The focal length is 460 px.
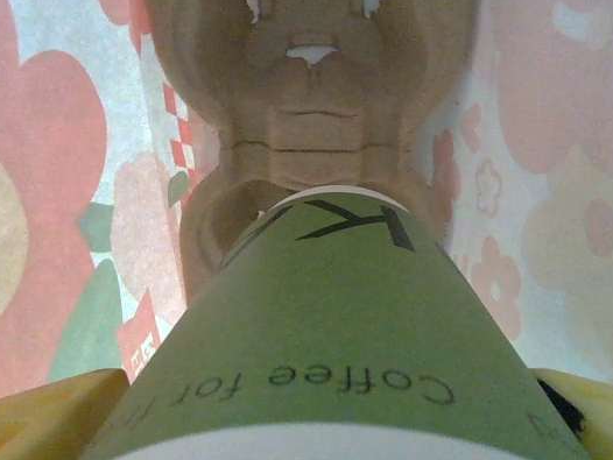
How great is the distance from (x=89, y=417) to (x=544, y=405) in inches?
2.84

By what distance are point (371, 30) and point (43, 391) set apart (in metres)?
0.173

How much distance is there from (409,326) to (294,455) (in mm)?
25

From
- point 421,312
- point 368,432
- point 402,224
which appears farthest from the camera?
point 402,224

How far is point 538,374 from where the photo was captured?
0.085 meters

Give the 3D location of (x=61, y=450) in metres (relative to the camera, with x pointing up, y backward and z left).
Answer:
(-0.034, -0.071, 0.038)

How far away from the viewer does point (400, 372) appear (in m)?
0.054

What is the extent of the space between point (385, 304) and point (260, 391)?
2.3cm

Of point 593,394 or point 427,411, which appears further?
point 593,394

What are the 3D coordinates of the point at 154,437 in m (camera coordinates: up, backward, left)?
(-0.022, -0.050, 0.016)

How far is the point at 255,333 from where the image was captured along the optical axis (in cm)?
6.2

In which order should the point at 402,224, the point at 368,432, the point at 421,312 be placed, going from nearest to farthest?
1. the point at 368,432
2. the point at 421,312
3. the point at 402,224

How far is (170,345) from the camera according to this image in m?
0.069

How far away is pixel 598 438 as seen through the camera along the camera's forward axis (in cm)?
6.7

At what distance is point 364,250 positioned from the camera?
0.079 m

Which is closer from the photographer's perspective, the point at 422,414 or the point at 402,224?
the point at 422,414

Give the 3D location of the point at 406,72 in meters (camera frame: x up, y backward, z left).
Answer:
(0.067, -0.191, -0.042)

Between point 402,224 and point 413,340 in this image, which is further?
point 402,224

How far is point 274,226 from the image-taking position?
9.5 cm

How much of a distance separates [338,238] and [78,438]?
5.5 cm

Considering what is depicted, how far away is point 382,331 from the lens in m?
0.061

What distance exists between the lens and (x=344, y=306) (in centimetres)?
6.5

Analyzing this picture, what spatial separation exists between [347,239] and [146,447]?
4.7cm
